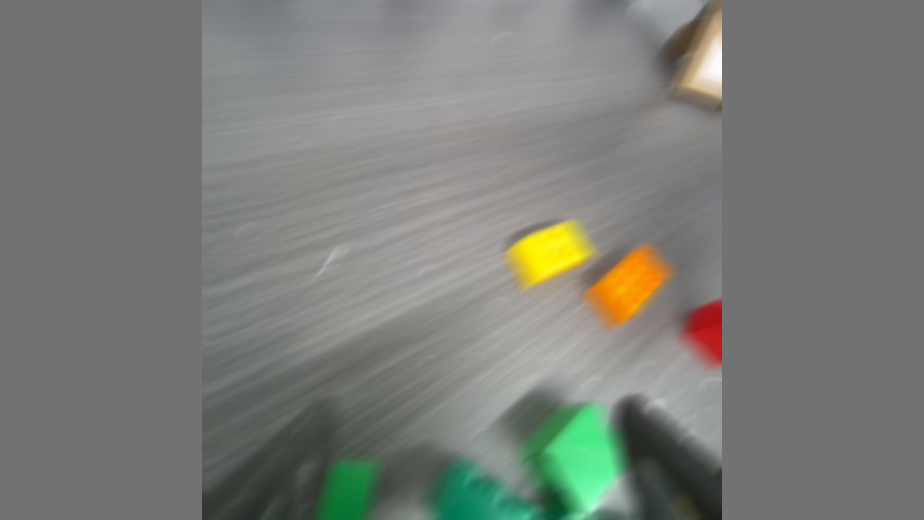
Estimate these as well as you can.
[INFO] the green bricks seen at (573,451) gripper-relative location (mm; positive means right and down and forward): (+52, +64, +27)
